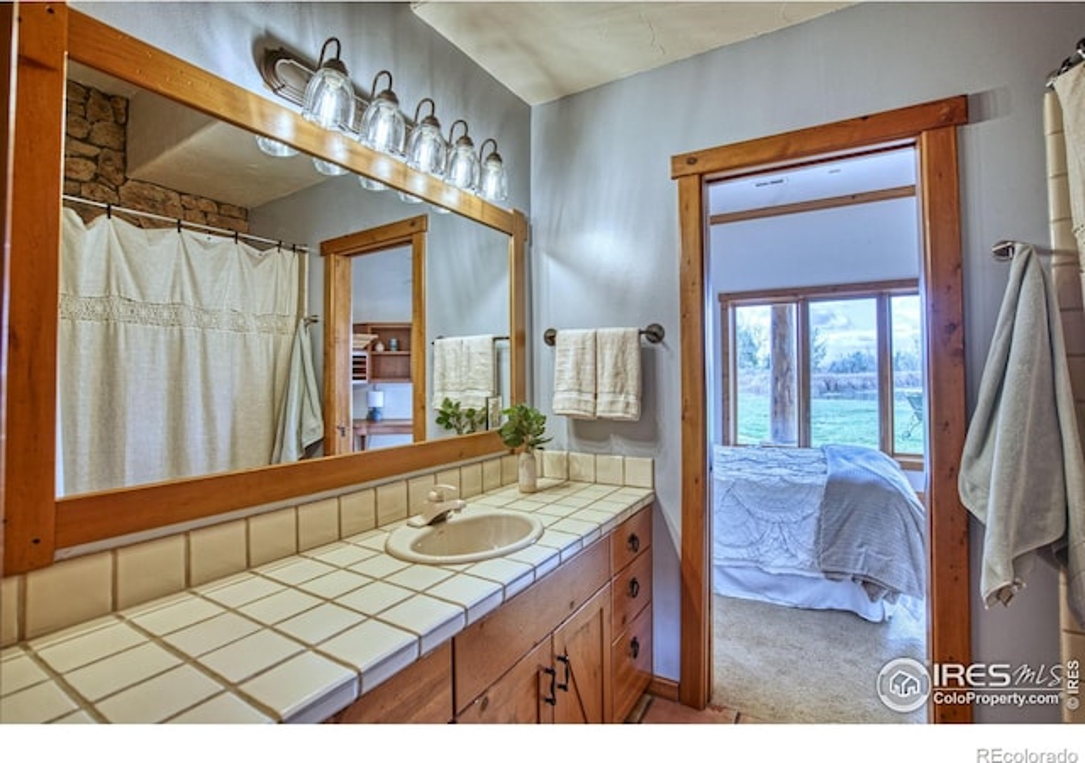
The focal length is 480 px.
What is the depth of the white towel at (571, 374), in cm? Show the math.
Edge pixels: (575, 329), (574, 418)
Physical span ≈ 35.9 cm
Span in the image = √((575 − 574)² + (418 − 329)²) = 89 px
Distance from the camera = focal length × physical span ÷ span in the image = 480 × 35.9 ÷ 89 = 193.6 cm
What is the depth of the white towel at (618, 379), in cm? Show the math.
Edge pixels: (619, 327), (618, 421)
Physical span ≈ 35.8 cm
Span in the image = √((619 − 618)² + (421 − 327)²) = 94 px
Distance from the camera = focal length × physical span ÷ span in the image = 480 × 35.8 ÷ 94 = 182.8 cm
